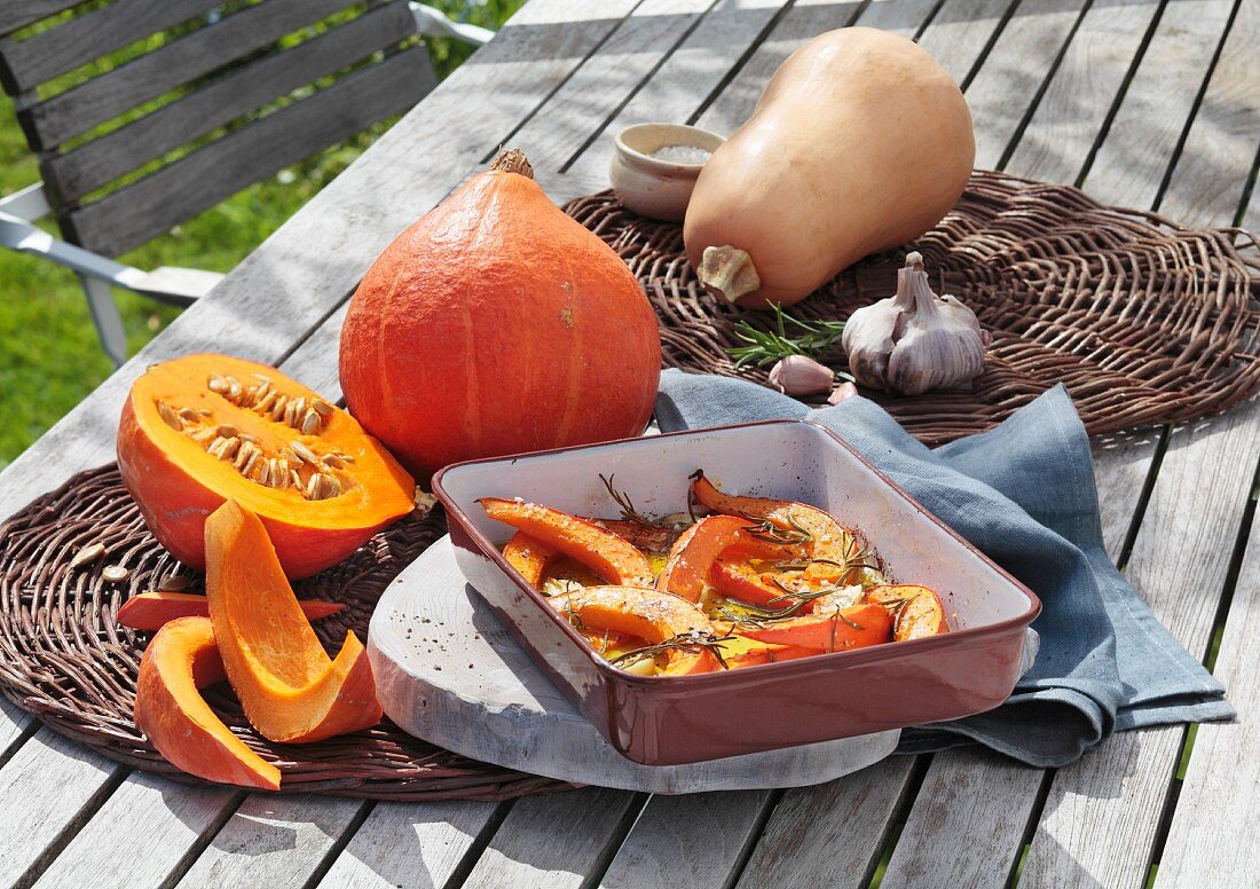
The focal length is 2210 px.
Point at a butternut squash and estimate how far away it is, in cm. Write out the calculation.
Location: (829, 166)
Edge pixels: (701, 280), (943, 68)
Size in the image = sqrt((943 - 701)^2 + (280 - 68)^2) = 322 px
Real size ≈ 20.8 cm
Distance = focal length * real size / size in the image = 2210 * 20.8 / 322 = 142.8 cm
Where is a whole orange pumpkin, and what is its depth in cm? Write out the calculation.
Location: (496, 332)
Edge pixels: (340, 354), (651, 307)
Size in the image = sqrt((651 - 340)^2 + (354 - 307)^2) = 315 px
Real size ≈ 16.8 cm
Distance = focal length * real size / size in the image = 2210 * 16.8 / 315 = 117.9 cm
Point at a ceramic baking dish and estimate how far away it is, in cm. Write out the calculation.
Location: (751, 689)
Edge pixels: (454, 533), (1018, 653)
Size in the image = sqrt((1018 - 454)^2 + (653 - 533)^2) = 577 px
Real size ≈ 25.4 cm
Distance = focal length * real size / size in the image = 2210 * 25.4 / 577 = 97.3 cm
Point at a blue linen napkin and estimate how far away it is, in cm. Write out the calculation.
Location: (1030, 542)
Edge pixels: (667, 371), (1217, 718)
Size in the image = sqrt((1217 - 667)^2 + (718 - 371)^2) = 650 px
Real size ≈ 32.3 cm
Distance = focal length * real size / size in the image = 2210 * 32.3 / 650 = 109.8 cm
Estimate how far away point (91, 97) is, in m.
1.91
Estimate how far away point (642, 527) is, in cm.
108.0
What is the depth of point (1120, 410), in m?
1.26
